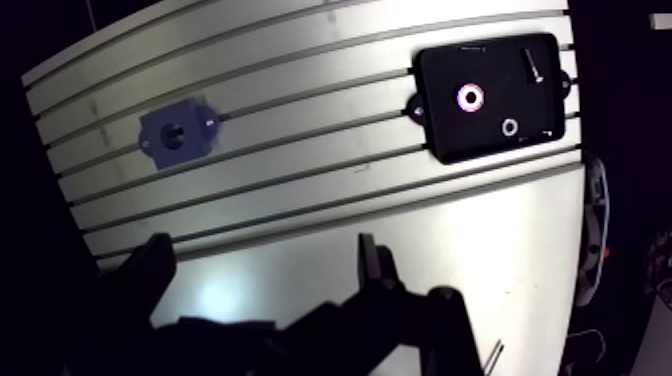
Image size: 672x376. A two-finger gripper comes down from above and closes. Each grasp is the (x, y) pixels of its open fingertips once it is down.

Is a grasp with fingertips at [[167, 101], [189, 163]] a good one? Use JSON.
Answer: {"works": true}

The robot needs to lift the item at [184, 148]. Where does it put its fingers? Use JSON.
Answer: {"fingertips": [[166, 100], [187, 164]]}

